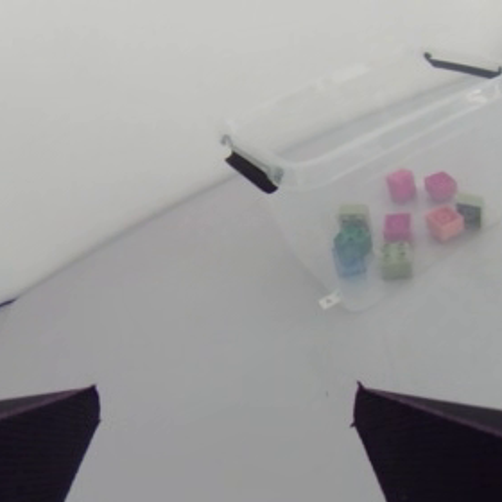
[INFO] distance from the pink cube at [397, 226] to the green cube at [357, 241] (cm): 4.2
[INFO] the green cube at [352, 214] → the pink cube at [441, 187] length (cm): 10.0
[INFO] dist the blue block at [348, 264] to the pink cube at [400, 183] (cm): 8.3
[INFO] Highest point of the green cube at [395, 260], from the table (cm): 5.6
